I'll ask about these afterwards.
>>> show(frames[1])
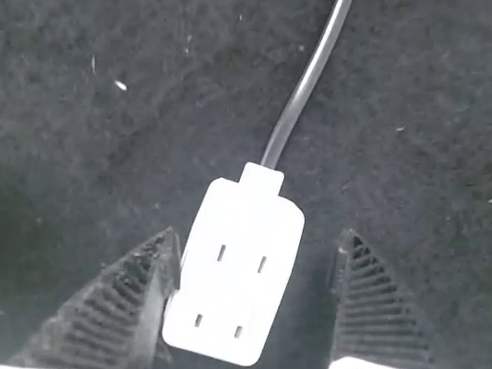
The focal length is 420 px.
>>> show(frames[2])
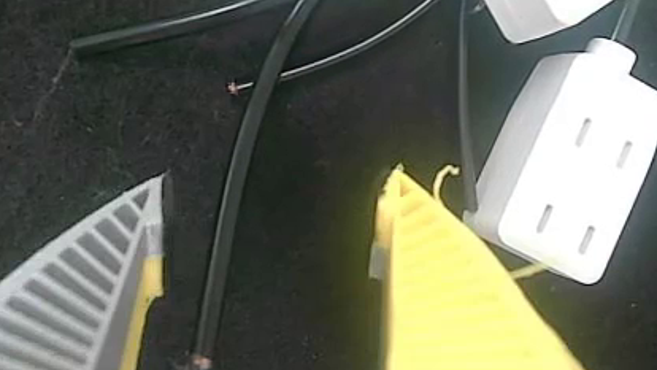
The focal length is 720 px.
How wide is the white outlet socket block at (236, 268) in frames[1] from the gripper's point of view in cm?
Around 2.9cm.
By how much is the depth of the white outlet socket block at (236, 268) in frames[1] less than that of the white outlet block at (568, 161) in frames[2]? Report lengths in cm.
4.4cm.
